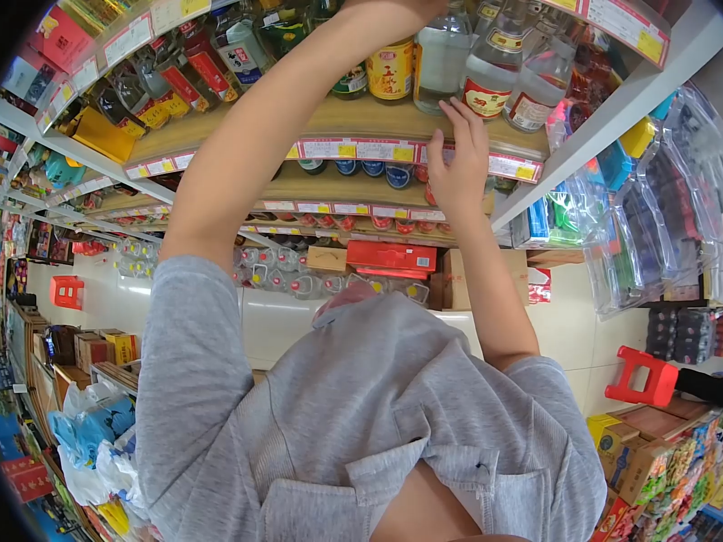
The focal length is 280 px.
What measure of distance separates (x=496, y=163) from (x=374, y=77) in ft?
0.716

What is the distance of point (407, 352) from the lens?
0.378 metres

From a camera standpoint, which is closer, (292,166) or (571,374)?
(292,166)

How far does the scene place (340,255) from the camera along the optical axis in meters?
1.296

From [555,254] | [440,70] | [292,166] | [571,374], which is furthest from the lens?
[571,374]

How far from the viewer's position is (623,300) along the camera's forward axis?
0.276m

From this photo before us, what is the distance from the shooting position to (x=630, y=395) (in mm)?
1284

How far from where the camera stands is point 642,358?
1305 millimetres

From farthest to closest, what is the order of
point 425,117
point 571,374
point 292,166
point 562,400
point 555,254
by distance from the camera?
point 571,374, point 555,254, point 292,166, point 425,117, point 562,400

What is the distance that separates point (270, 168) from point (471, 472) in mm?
295

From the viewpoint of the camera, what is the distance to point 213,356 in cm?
18.7

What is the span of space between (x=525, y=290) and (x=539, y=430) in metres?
0.808

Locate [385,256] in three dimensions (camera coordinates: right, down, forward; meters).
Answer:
(0.092, -0.057, 1.090)

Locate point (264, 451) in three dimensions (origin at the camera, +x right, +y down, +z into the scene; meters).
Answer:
(-0.071, 0.126, 0.159)

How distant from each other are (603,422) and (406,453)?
91.33 inches

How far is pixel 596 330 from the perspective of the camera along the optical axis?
4.686 ft

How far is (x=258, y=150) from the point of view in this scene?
7.74 inches

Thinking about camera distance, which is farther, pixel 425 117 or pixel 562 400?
pixel 425 117

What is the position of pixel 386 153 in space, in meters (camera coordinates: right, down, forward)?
(0.036, -0.176, 0.390)

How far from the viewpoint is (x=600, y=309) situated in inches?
13.29

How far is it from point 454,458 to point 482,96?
411 mm

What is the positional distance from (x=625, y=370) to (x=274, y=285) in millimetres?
2656

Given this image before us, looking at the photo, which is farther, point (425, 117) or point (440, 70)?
point (440, 70)
